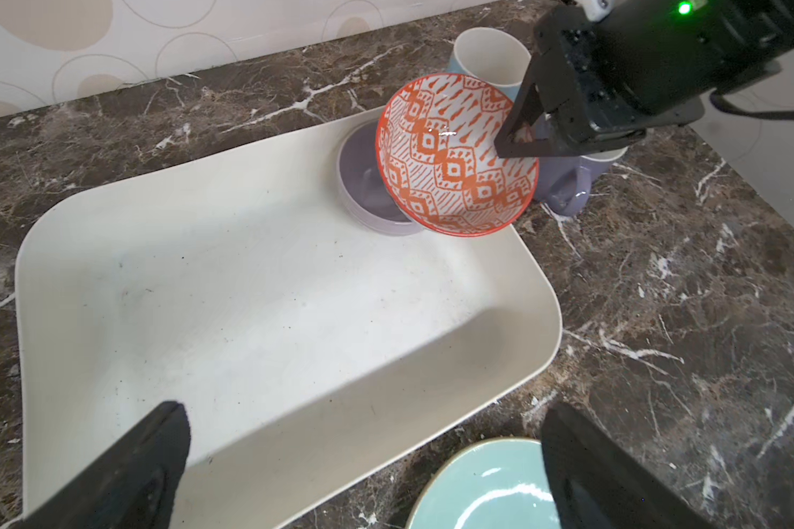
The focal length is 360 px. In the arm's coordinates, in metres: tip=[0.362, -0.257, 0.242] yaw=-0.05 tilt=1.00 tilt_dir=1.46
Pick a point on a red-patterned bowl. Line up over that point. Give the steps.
Red-patterned bowl: at (455, 160)
Spot straight below the gripper: (331, 441)
Gap right in the image ≈ 0.090 m
Gap up in the image ≈ 0.186 m
Image right, in the arm's axes = (cos(yaw), sin(yaw)) = (cos(-0.05), sin(-0.05)) = (0.999, -0.050)
Image up, in the arm's axes = (-sin(yaw), cos(yaw)) = (0.050, 0.999)
Move = gap right × image right + gap up × image up = 0.090 × (0.999, -0.050) + 0.186 × (0.050, 0.999) = (0.099, 0.181) m
New position = tip + move = (0.362, -0.257) + (0.099, 0.181) = (0.461, -0.076) m
Length of the move = √(0.099² + 0.181²) = 0.206 m
Lined up before moving (within 0.02 m)? 0.206 ≥ 0.02, so no
